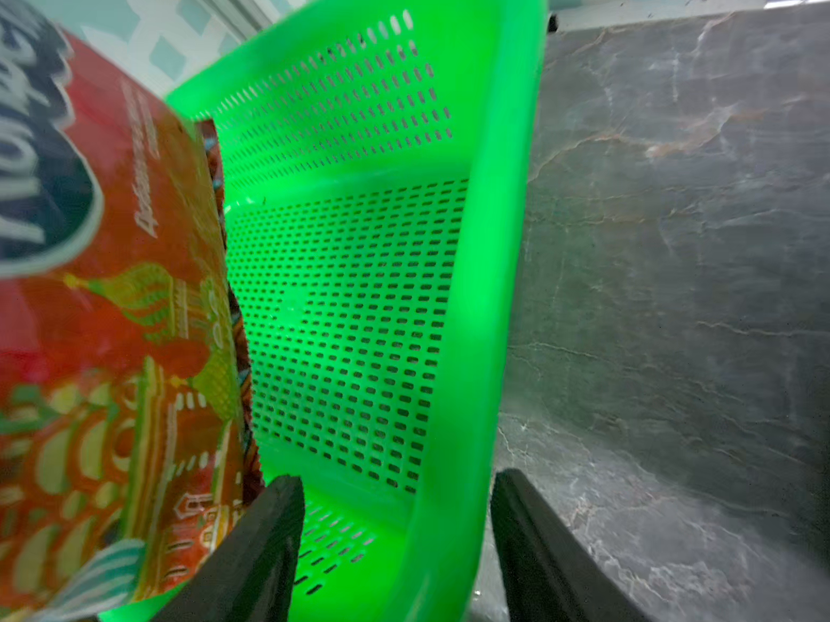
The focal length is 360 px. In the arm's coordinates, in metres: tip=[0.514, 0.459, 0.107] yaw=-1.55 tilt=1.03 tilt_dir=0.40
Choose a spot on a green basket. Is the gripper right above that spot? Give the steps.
Green basket: at (370, 109)
Spot straight below the gripper: (408, 503)
Gap right in the image ~ -0.036 m
Gap up in the image ~ 0.195 m
Image right, in the arm's axes = (cos(yaw), sin(yaw)) = (cos(-1.55), sin(-1.55)) = (0.021, -1.000)
Image up, in the arm's axes = (-sin(yaw), cos(yaw)) = (1.000, 0.021)
Move = gap right * image right + gap up * image up = -0.036 * (0.021, -1.000) + 0.195 * (1.000, 0.021) = (0.194, 0.040) m
Target = tip + move = (0.514, 0.459) + (0.194, 0.040) = (0.708, 0.499) m
Distance to move = sqrt(0.194**2 + 0.040**2) = 0.198 m
Lined up (within 0.02 m)? 0.198 >= 0.02, so no
